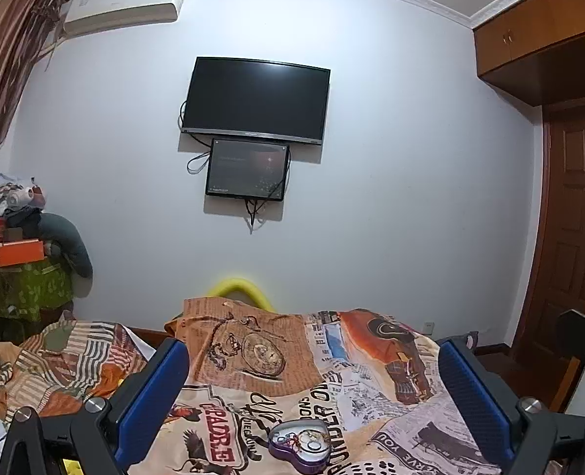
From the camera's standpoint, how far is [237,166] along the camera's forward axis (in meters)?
1.43

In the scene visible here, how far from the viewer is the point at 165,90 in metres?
1.40

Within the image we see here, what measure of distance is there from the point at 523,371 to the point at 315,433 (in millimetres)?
2040

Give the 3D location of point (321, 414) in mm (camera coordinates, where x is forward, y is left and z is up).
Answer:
(483, -49, -324)

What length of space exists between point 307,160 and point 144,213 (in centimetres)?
91.1

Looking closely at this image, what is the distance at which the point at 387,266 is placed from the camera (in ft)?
5.46

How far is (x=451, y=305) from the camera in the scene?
1.76 meters

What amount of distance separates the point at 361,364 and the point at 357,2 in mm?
1971

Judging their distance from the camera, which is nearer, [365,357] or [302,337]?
[365,357]

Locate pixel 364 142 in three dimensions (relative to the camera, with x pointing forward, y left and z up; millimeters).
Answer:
(1561, -384, 525)

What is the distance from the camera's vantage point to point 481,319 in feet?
5.94

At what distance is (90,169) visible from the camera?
4.589ft

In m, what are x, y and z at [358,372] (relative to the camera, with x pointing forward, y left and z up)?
(0.637, -0.151, -0.313)

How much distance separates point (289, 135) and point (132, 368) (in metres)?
1.24

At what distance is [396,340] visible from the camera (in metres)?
0.84

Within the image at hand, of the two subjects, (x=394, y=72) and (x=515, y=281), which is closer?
(x=394, y=72)

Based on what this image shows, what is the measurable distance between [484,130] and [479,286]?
1.08 m

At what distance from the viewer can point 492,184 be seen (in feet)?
5.52

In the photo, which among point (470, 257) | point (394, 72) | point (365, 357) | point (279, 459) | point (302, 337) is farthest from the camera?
point (470, 257)

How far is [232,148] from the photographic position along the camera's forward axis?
1.42 m

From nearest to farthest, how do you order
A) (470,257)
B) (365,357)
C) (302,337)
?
(365,357) < (302,337) < (470,257)

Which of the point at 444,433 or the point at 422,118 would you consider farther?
the point at 422,118

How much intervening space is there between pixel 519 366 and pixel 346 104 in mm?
2153
